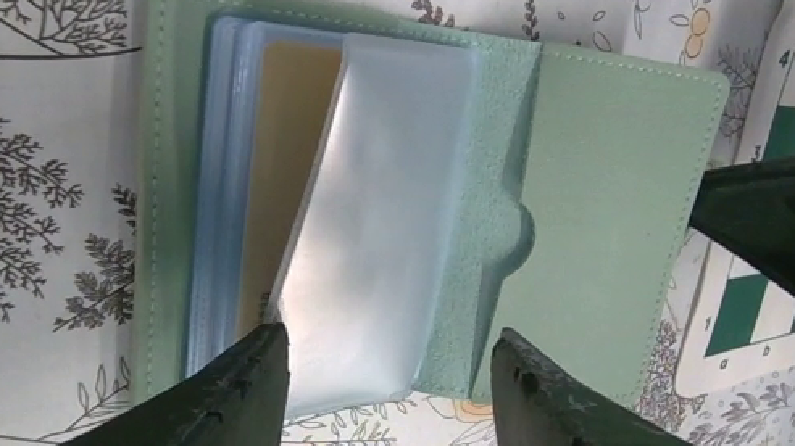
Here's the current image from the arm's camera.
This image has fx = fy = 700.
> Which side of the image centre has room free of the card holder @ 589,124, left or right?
Left
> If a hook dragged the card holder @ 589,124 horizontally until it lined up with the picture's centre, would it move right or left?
Left
